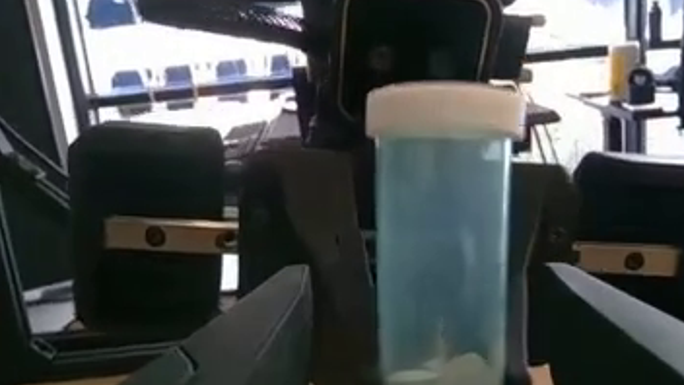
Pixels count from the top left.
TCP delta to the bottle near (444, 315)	right 0.0 cm, then down 0.0 cm, then back 0.8 cm
